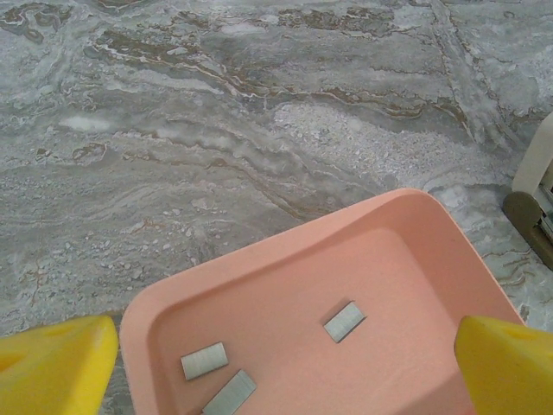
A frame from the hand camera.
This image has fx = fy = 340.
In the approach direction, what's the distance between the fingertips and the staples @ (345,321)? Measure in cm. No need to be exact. 8 cm
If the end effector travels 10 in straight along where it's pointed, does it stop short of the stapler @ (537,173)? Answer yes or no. no
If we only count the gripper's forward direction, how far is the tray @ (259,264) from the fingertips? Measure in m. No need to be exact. 0.09 m
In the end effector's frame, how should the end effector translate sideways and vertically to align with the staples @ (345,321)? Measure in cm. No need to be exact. right by 4 cm / down by 7 cm
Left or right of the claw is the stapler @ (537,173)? right
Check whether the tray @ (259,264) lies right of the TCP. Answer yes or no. no
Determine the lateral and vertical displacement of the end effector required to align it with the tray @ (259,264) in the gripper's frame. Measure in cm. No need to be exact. left by 1 cm / down by 4 cm
